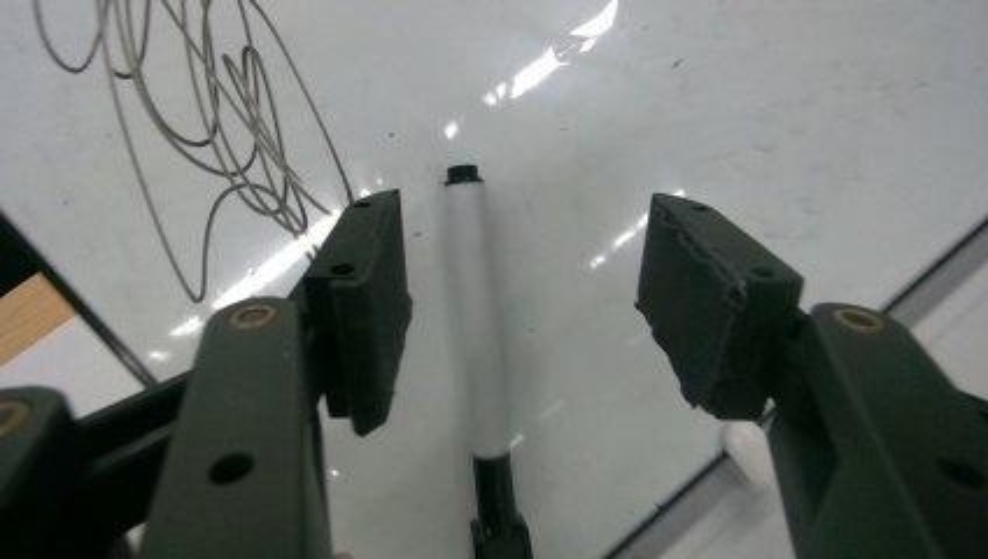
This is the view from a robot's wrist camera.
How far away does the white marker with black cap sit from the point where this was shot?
13.6 centimeters.
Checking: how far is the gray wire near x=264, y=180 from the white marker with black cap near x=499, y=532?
11.2 centimeters.
